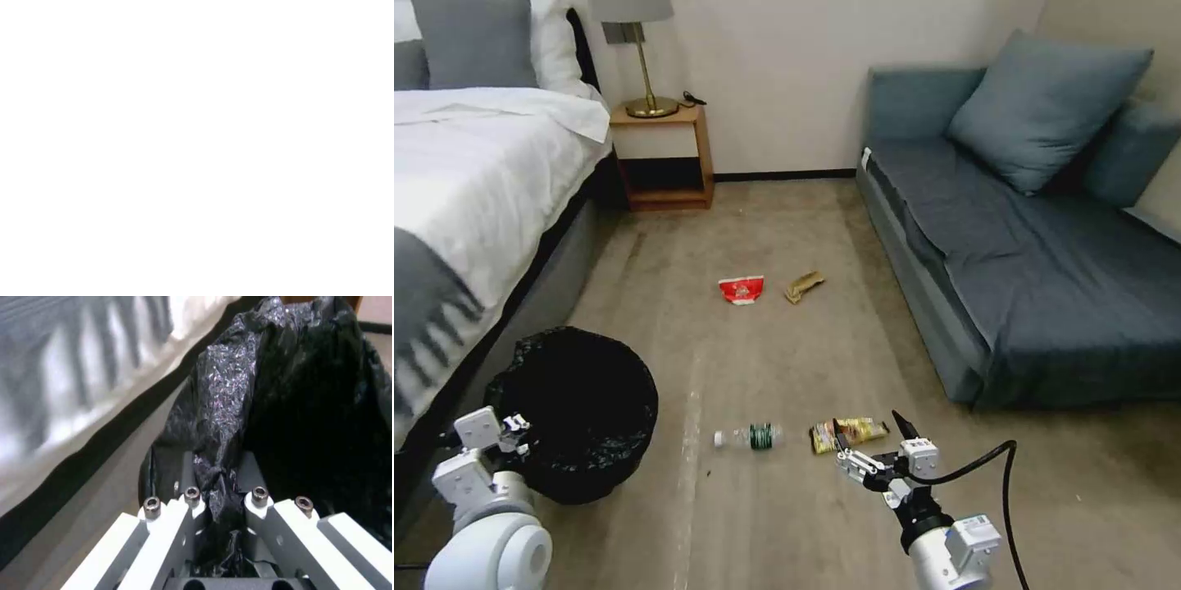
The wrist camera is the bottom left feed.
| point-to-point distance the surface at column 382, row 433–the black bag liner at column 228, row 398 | 142 mm |
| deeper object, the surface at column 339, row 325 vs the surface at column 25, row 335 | The surface at column 25, row 335 |
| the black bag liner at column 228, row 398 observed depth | 123 mm |
